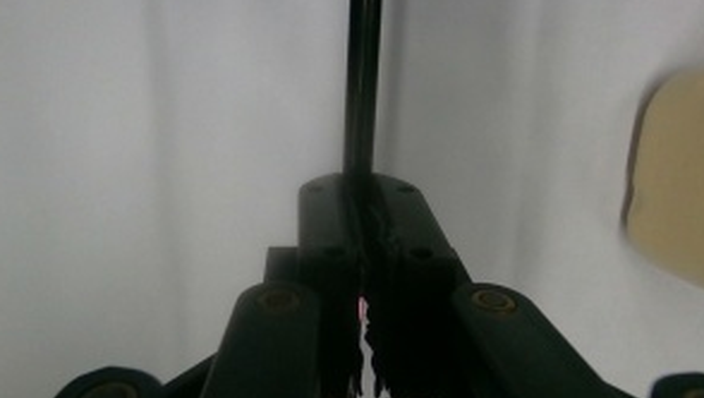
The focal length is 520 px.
Camera-to-point <535, 111> range? Use inches. Answer in a sentence.
From where the picture was taken, point <535, 111> is about 8.8 inches away.
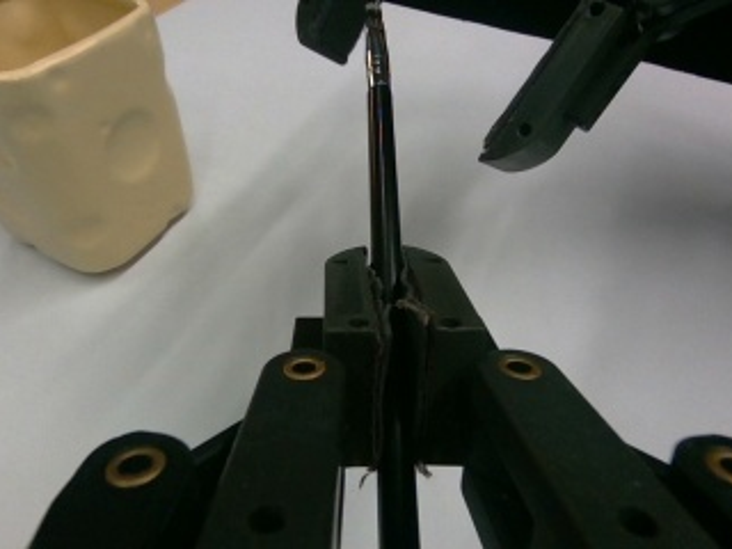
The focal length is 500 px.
Camera-to-point <92, 191> range? Use inches. Answer in a sentence.
From where the picture was taken, point <92, 191> is about 8.2 inches away.
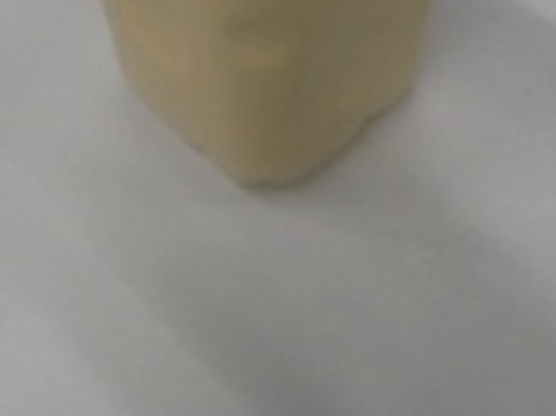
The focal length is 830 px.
Camera-to-point <444, 164> range? Use inches. Answer in a sentence.
From where the picture was taken, point <444, 164> is about 10.8 inches away.
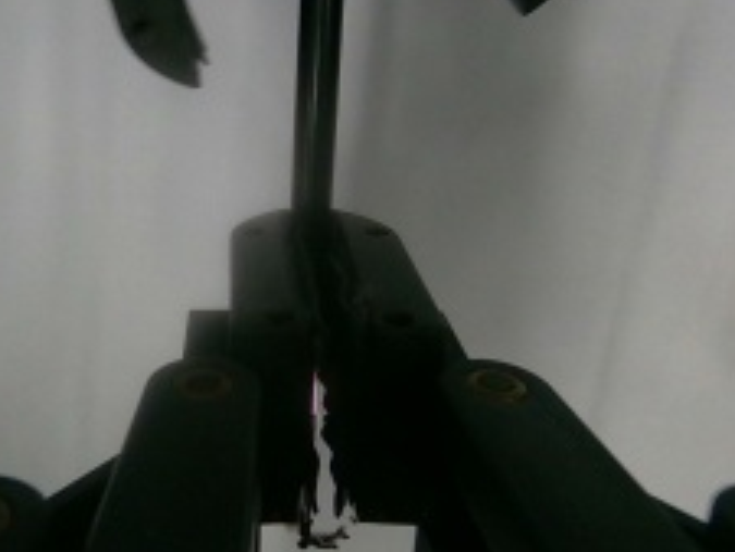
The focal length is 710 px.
Camera-to-point <583, 164> range? Use inches. Answer in a sentence.
From where the picture was taken, point <583, 164> is about 8.6 inches away.
